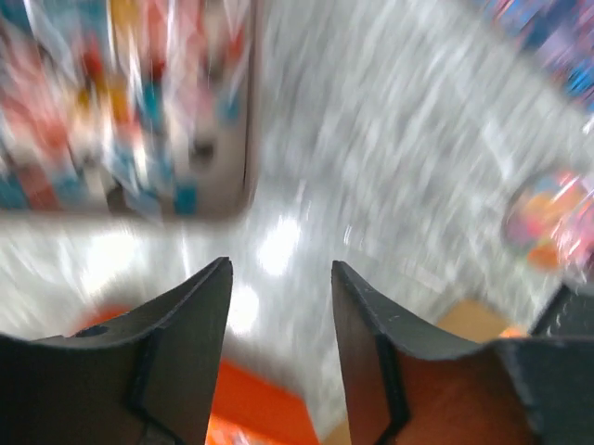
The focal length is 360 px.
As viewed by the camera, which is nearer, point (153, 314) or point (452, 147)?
point (153, 314)

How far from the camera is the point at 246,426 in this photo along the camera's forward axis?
0.217 metres

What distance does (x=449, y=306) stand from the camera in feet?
0.981

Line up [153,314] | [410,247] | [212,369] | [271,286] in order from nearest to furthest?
[153,314], [212,369], [271,286], [410,247]

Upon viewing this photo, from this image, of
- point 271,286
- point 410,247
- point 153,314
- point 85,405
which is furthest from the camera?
point 410,247

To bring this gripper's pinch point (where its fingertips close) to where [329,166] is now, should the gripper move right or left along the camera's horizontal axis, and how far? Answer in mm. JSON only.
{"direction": "right", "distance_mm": 28}

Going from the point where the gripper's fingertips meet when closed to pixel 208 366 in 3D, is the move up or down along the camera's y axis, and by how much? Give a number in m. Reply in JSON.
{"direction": "down", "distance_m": 0.026}

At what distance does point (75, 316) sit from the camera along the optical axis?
0.230 metres

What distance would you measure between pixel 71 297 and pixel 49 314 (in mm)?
17

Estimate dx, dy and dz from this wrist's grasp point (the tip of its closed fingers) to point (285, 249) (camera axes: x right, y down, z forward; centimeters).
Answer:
(-0.1, 0.0, 10.4)

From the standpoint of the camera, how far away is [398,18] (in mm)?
235

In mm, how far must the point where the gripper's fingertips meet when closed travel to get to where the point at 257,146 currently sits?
109

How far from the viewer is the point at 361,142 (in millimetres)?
249

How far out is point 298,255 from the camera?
0.256 metres

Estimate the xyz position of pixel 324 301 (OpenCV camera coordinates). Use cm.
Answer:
(2.1, 5.7, 27.0)

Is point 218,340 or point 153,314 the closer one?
point 153,314

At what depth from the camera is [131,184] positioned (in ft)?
0.721

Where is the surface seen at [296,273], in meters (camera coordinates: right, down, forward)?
(0.001, 0.035, 0.259)

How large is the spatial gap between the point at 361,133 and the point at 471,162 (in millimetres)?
92

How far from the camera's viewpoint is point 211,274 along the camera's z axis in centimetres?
12.0

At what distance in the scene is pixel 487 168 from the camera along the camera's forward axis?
27.7cm

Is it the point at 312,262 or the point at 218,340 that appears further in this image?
the point at 312,262

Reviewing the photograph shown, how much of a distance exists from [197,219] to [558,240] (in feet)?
0.856

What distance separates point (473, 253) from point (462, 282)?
0.025 meters

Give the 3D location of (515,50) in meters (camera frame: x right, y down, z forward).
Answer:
(0.159, -0.126, 0.260)

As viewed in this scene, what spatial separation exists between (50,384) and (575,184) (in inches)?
13.15

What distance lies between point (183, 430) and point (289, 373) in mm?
199
